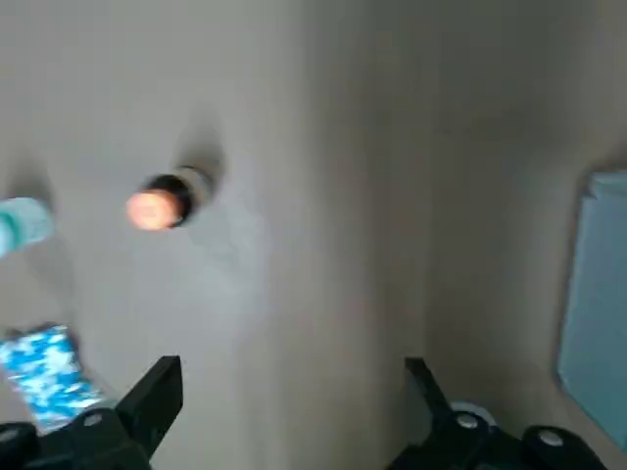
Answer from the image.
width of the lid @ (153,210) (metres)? 0.037 m
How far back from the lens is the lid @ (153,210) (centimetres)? 28.1 cm
